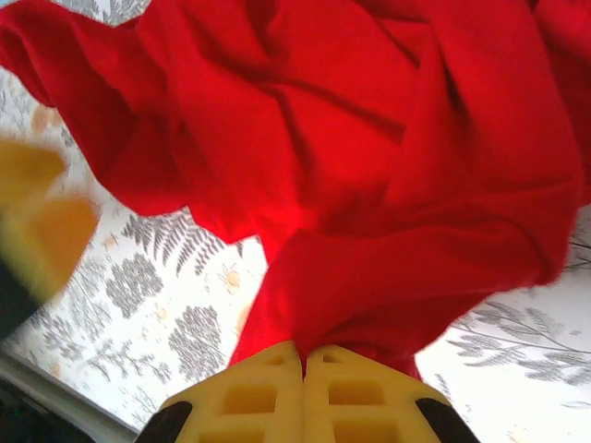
From the lens, the spot at (114,369) is about 32 cm away.
The camera is separated from the spot at (291,195) by 20 cm.
Measured in 3D, the distance from the spot at (114,369) to the spot at (222,208) is 20 cm.
From the viewpoint of this photo, the spot at (78,318) is 35 cm away.
Between the spot at (572,178) and the spot at (222,208), the more distant from the lens is the spot at (222,208).
The spot at (458,285) has a depth from the camera of 13 cm.
The distance between the lens and the spot at (83,219) is 13 cm.
